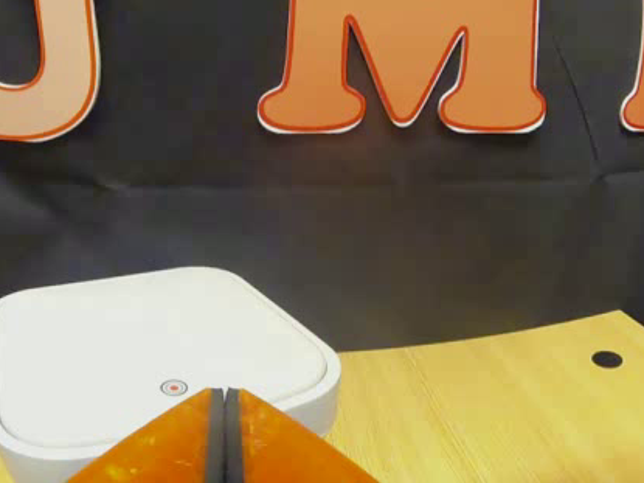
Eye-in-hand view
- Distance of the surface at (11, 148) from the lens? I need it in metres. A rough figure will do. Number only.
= 0.52
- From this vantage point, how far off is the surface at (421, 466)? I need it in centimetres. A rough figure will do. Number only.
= 56
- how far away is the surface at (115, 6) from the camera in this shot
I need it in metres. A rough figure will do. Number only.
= 0.45
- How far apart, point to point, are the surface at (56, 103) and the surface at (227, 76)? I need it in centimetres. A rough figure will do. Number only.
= 20
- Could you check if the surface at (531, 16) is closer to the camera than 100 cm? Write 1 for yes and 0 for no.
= 1
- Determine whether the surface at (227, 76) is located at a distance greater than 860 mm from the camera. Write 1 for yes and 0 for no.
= 0
